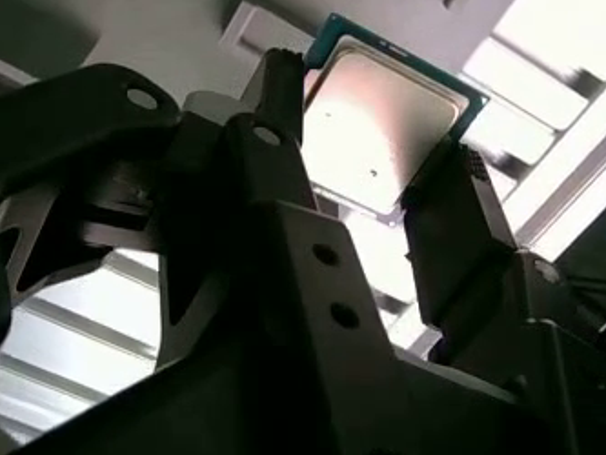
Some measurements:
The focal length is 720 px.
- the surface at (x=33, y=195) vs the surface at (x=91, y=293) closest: The surface at (x=33, y=195).
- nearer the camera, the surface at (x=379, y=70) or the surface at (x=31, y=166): The surface at (x=31, y=166).
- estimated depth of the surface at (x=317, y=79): 14.2 cm.
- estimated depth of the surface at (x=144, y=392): 7.2 cm.
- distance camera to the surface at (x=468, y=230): 13.4 cm.
